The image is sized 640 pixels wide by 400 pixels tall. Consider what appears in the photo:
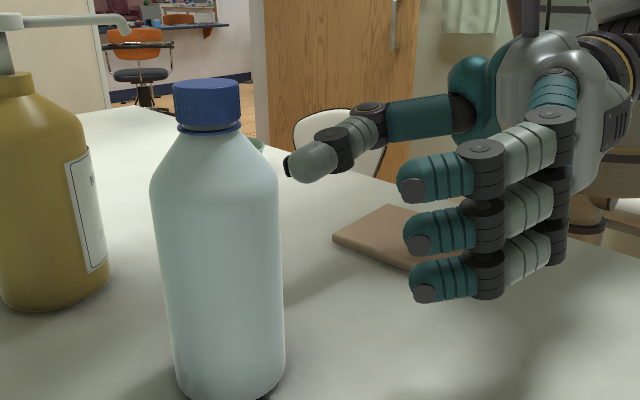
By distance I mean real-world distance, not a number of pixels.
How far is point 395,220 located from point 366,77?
6.051 ft

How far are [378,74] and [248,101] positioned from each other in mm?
3606

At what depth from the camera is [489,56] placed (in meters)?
2.33

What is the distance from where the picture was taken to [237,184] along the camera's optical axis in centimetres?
26.5

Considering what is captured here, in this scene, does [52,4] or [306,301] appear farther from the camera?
[52,4]

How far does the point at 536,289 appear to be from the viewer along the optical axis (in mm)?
442

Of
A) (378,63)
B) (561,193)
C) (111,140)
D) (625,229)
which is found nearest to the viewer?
(561,193)

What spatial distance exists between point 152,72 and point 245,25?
2.43m

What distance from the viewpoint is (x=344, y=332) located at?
38.7 cm

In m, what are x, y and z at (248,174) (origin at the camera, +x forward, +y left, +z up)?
(0.270, 0.039, 0.014)

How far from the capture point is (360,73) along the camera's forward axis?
7.560ft

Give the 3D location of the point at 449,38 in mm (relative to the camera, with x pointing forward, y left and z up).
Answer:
(2445, -645, 805)

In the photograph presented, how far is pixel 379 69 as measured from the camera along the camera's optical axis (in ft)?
7.33

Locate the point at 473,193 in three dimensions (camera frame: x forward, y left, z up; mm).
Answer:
(272, -85, 4)

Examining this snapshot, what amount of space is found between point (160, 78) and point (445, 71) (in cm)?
292.2

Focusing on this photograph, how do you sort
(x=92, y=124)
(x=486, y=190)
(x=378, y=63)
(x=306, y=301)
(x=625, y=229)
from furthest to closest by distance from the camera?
(x=378, y=63)
(x=625, y=229)
(x=92, y=124)
(x=306, y=301)
(x=486, y=190)

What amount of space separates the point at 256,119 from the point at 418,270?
2.72 m

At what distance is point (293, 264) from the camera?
0.48 metres

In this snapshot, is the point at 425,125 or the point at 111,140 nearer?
the point at 425,125

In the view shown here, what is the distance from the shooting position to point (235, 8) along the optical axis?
20.965 ft

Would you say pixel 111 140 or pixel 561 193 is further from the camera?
pixel 111 140

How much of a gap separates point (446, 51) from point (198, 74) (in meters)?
4.46

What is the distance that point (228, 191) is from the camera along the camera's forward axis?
0.858ft
